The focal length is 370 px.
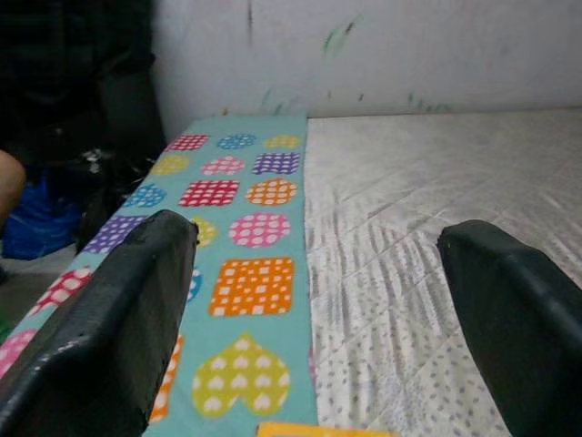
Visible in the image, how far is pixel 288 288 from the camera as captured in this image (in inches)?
23.20

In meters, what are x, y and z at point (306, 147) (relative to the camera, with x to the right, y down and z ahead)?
(0.043, -0.200, 1.085)

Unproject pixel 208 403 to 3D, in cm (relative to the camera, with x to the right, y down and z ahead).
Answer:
(-9.8, 21.9, 43.3)

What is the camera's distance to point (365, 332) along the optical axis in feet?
1.676

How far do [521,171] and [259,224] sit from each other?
0.649m

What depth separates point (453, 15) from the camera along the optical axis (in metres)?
1.164

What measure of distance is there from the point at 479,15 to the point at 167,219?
4.548 ft

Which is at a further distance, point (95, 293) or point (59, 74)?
point (59, 74)

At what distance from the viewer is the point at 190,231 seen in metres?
0.095

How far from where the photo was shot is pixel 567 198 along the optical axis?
2.574 ft

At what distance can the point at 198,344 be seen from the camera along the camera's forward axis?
50.6cm

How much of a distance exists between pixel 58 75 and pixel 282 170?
631mm

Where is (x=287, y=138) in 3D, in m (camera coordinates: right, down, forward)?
(-0.014, -0.232, 1.126)

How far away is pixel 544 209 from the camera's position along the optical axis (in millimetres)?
751

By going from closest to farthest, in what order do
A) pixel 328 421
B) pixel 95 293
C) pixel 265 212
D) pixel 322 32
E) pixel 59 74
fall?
pixel 95 293 < pixel 328 421 < pixel 265 212 < pixel 59 74 < pixel 322 32

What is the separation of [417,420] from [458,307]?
0.381 metres

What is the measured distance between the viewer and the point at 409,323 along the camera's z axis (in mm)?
520

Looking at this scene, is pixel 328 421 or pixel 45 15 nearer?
pixel 328 421

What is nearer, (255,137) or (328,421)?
(328,421)

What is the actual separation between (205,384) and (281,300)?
0.535ft

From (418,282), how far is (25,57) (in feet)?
3.543

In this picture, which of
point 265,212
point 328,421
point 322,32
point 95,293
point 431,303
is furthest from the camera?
point 322,32

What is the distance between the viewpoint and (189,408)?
429mm
